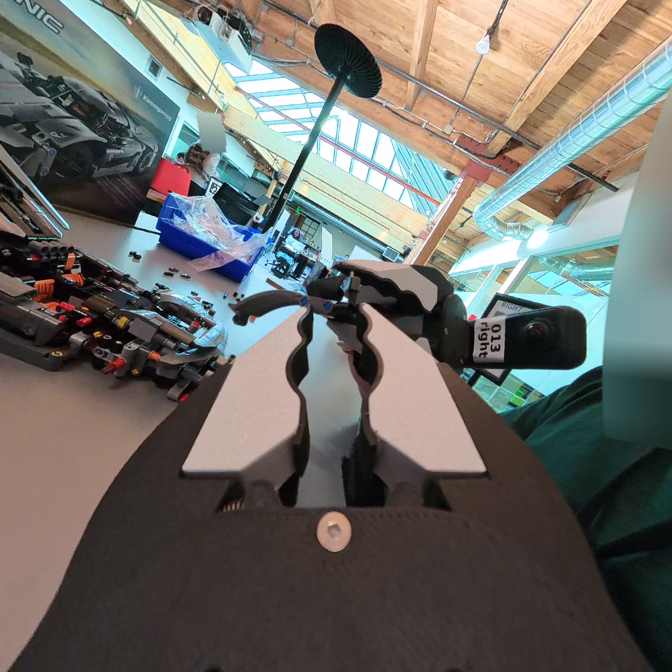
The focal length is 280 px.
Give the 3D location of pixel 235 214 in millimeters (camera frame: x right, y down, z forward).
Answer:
(-875, -1055, 2452)

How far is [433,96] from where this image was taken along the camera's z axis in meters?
3.75

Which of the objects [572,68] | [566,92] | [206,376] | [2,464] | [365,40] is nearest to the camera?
[2,464]

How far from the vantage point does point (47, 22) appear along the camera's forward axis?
0.37 m

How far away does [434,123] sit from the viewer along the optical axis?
3842mm

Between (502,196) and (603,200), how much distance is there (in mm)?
970

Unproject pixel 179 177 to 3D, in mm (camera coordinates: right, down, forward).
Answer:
(-1389, -1408, 2506)

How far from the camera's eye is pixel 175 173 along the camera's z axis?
2462 mm

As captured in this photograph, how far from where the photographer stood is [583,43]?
203.6 cm

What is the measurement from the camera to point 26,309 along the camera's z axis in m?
0.17

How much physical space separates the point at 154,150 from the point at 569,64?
3258 mm

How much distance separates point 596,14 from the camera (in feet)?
6.09

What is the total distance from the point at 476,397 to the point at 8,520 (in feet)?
0.61

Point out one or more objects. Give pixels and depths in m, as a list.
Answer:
- grey bench (54,454): 0.144 m
- blue bin (203,240): 0.608 m
- half-built lego car (109,327): 0.213 m

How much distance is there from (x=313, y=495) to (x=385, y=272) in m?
0.17

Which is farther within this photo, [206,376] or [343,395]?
[343,395]

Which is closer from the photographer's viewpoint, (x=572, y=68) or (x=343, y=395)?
(x=343, y=395)

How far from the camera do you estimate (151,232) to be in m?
0.66
